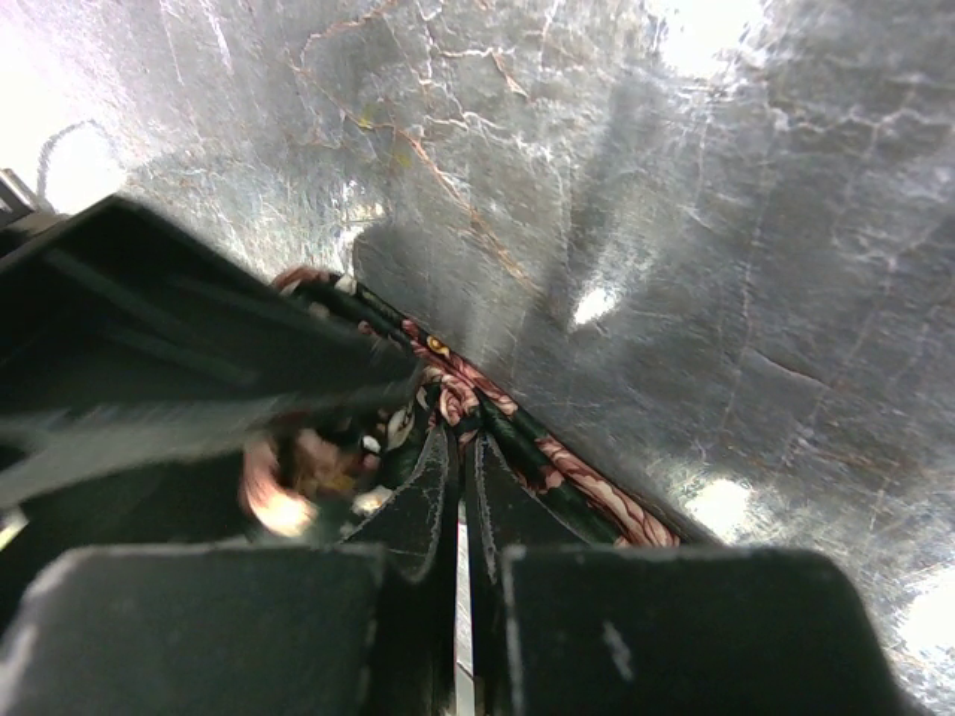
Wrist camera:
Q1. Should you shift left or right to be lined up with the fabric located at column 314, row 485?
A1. To grasp the fabric located at column 314, row 485, the jaws have to slide left.

